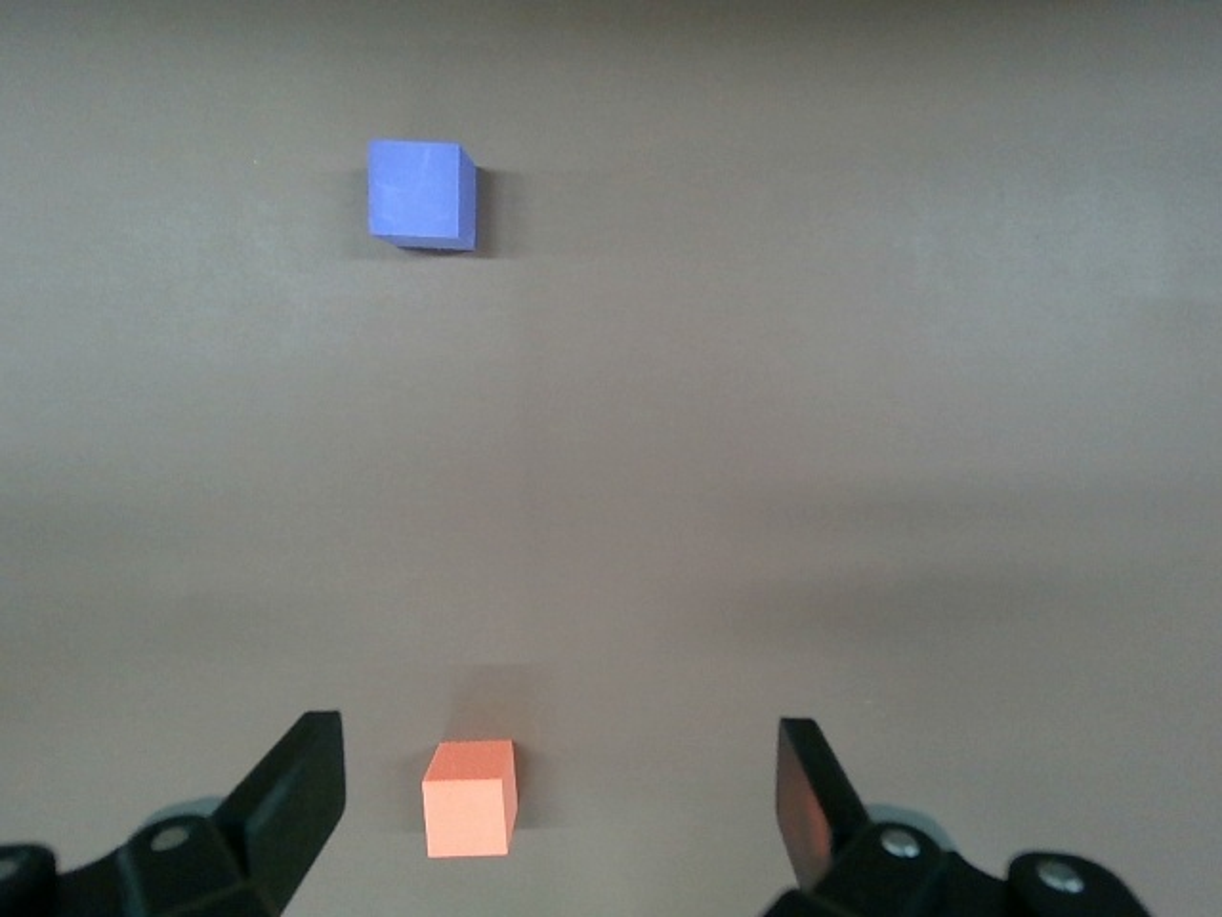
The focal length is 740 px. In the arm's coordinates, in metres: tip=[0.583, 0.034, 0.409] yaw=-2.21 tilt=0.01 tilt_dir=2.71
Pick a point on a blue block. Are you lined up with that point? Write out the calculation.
Blue block: at (422, 180)
Where the gripper would land: (595, 472)
Gap right in the picture ≈ -0.109 m
Gap up in the picture ≈ 0.203 m
Picture right, in the arm's axes = (cos(yaw), sin(yaw)) = (cos(-2.21), sin(-2.21)) = (-0.597, -0.803)
Picture up, in the arm's axes = (-sin(yaw), cos(yaw)) = (0.803, -0.597)
Move = gap right × picture right + gap up × picture up = -0.109 × (-0.597, -0.803) + 0.203 × (0.803, -0.597) = (0.228, -0.034) m
Goal = tip + move = (0.583, 0.034) + (0.228, -0.034) = (0.811, 0.000) m
Length of the move = √(0.228² + (-0.034)²) = 0.231 m
Lined up (within 0.02 m)? 0.231 ≥ 0.02, so no
